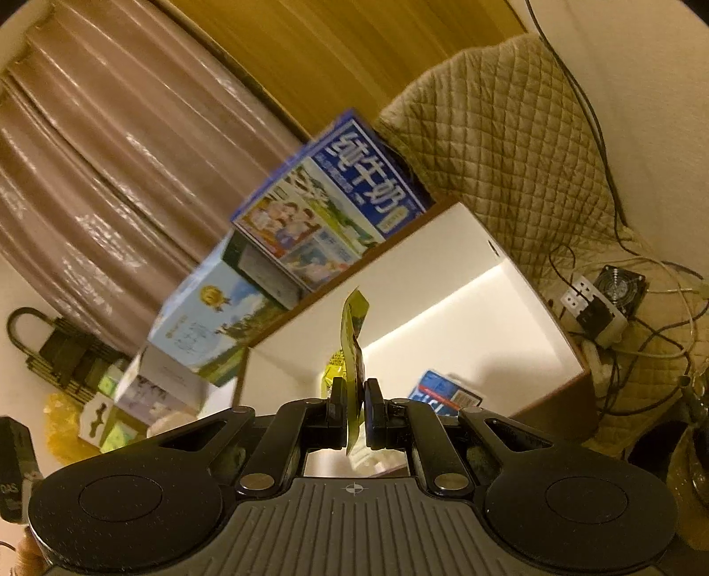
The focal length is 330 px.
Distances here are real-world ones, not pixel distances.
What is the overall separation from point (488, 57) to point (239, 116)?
1078 millimetres

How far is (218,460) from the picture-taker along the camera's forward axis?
0.063 meters

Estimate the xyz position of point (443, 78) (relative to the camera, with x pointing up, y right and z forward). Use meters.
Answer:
(0.396, 0.155, 0.460)

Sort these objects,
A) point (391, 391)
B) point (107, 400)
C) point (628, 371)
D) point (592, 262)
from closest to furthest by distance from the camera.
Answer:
point (391, 391) → point (628, 371) → point (592, 262) → point (107, 400)

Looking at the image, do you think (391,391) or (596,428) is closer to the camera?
(596,428)

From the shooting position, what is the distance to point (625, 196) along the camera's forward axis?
1.729ft

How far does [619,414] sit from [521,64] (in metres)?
0.639

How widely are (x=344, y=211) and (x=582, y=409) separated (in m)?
0.459

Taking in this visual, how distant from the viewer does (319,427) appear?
8.7 cm

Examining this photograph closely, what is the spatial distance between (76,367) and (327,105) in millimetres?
2023

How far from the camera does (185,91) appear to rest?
1.058 metres

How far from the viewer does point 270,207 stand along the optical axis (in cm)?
52.6

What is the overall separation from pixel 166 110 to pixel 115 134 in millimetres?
282

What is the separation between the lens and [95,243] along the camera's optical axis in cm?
132.7

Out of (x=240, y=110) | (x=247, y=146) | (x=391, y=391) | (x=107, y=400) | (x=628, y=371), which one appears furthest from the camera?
(x=107, y=400)

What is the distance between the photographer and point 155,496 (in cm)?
4.6

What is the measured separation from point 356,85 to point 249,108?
0.863 m

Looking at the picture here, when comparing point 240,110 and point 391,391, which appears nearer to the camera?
point 391,391

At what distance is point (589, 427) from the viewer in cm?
18.7

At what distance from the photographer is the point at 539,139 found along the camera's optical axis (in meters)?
0.507

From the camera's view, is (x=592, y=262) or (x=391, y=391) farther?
(x=592, y=262)

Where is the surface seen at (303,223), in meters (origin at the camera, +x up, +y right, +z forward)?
(0.142, -0.086, 0.549)

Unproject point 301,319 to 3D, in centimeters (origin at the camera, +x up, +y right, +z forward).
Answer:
(-1.5, -6.6, 41.9)
